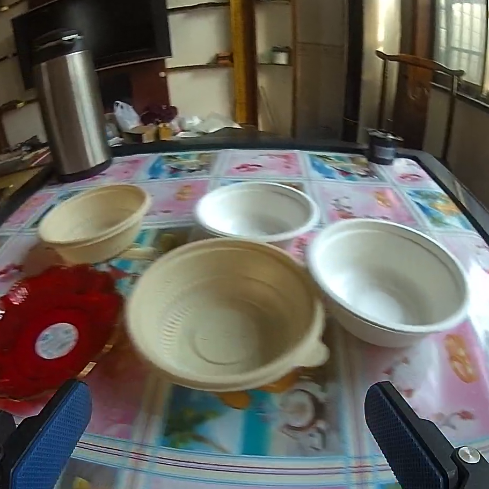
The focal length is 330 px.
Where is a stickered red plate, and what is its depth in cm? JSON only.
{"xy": [50, 335], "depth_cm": 28.3}
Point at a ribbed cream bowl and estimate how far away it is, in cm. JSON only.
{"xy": [227, 314], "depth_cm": 29.0}
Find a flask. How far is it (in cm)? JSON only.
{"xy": [71, 104], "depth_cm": 49.1}
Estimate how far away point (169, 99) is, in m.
2.094
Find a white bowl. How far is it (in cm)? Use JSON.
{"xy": [388, 282], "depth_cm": 30.7}
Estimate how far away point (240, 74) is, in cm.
190.2
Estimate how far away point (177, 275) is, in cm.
29.5
